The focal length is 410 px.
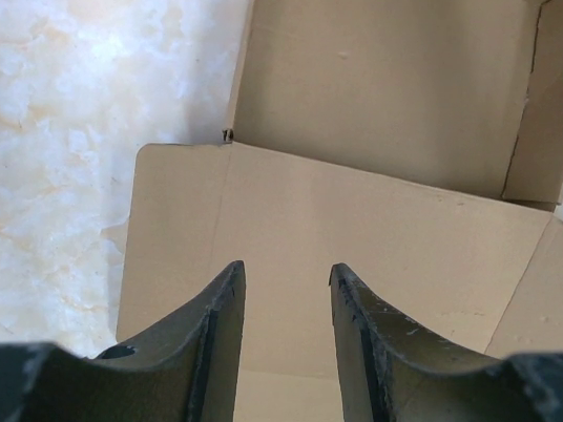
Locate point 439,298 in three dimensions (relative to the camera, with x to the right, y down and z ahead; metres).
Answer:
(0.127, 0.071, 0.326)

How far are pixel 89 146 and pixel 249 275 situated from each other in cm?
15.3

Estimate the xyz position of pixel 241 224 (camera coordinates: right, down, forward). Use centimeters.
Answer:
(-2.8, 0.9, 28.7)

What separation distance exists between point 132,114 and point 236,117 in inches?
3.07

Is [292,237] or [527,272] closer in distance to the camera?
[292,237]

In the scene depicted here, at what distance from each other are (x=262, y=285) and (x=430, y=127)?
0.647 ft

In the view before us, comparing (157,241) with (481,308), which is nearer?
(157,241)

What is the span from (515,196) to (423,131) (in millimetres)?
99

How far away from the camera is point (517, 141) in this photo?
36.9 centimetres

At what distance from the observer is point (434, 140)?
0.355m

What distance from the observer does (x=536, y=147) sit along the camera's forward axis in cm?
34.5

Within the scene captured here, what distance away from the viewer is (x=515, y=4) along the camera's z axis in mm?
362

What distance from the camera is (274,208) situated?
11.22 inches

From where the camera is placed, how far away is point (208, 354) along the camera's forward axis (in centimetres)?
8.5

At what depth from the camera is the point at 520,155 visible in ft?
1.181

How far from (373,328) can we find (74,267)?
286 mm

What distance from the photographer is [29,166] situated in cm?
30.2

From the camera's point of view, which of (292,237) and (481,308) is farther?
(481,308)

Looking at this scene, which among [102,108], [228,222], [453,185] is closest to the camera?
[228,222]

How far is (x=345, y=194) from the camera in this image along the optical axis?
0.943 ft

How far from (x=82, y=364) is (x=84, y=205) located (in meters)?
0.300

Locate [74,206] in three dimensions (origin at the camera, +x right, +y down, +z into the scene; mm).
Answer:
(-155, -3, 309)

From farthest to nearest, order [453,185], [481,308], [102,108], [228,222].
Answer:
[453,185], [481,308], [102,108], [228,222]
